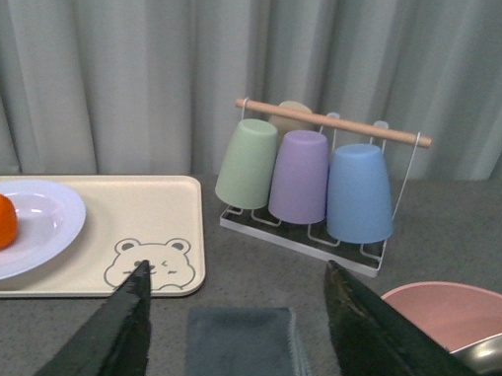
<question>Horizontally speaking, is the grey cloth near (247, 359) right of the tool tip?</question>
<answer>yes</answer>
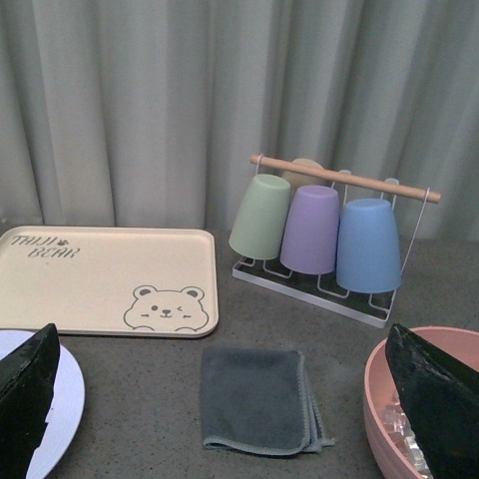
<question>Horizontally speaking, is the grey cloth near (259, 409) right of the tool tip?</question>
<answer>yes</answer>
